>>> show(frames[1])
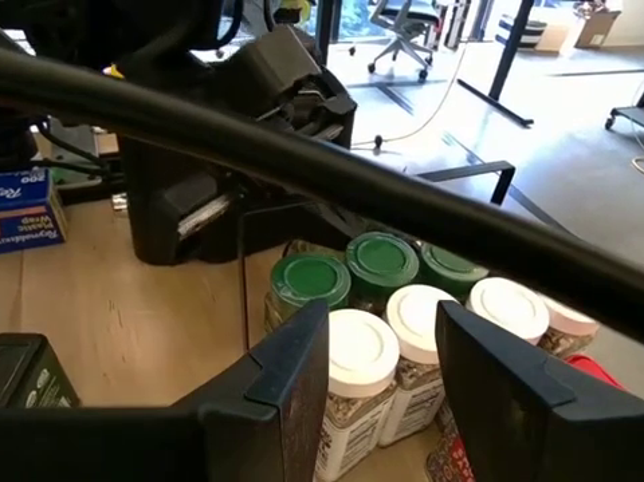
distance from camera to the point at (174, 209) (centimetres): 23.2
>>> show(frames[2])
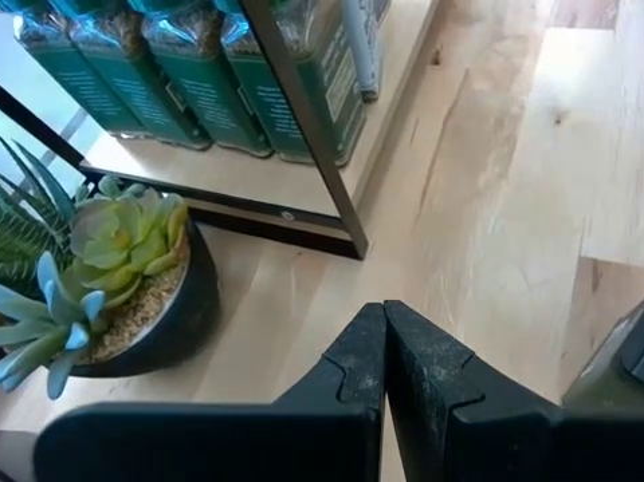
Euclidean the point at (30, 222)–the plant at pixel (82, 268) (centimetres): 3.6
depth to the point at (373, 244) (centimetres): 26.1
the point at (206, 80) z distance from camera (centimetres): 20.6
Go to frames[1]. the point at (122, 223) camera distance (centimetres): 49.3
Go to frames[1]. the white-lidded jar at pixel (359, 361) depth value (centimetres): 20.2
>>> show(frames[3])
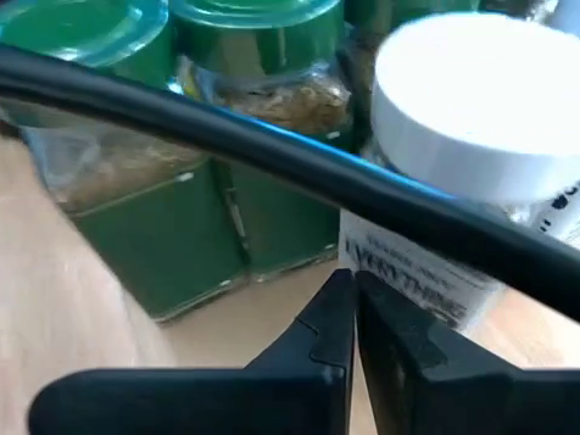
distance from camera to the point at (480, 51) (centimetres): 7.4
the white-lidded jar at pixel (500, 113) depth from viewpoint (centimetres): 6.4
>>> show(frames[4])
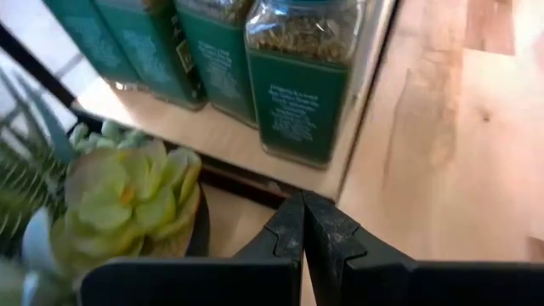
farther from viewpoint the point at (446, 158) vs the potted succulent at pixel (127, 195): point at (446, 158)
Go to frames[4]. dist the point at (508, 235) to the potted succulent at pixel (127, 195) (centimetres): 22.2
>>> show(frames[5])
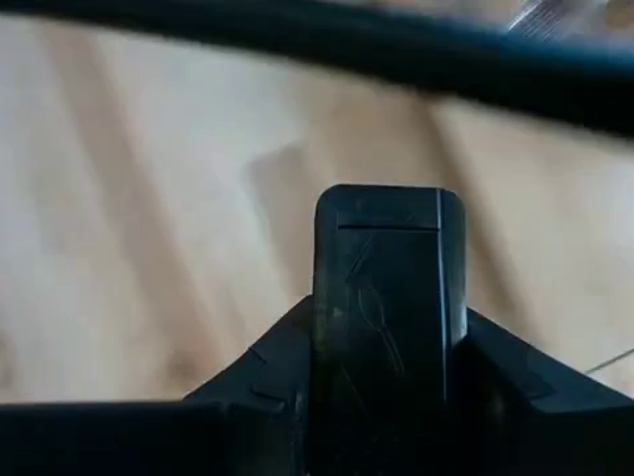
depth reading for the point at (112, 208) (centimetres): 26.9
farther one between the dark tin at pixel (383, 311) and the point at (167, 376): point at (167, 376)
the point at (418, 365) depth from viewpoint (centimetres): 7.2
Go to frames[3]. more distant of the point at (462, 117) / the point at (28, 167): point at (28, 167)
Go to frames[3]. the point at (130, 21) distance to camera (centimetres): 9.2
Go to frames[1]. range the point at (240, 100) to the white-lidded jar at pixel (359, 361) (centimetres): 16.8
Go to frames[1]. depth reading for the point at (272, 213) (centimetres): 28.1
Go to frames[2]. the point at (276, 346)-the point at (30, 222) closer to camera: point at (30, 222)
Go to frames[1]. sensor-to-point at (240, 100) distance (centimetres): 26.4
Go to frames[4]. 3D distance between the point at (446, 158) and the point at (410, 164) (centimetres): 2.8
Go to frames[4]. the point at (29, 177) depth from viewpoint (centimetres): 11.3
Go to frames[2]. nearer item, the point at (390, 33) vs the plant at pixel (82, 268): plant at pixel (82, 268)
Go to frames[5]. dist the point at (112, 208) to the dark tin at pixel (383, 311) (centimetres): 24.0
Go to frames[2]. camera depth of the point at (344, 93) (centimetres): 21.1
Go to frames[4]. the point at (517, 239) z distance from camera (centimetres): 17.1
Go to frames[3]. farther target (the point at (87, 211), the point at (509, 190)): point at (87, 211)
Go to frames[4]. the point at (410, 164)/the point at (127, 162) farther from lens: point at (410, 164)
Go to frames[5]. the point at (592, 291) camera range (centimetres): 23.8
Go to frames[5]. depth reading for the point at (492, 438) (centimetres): 6.7
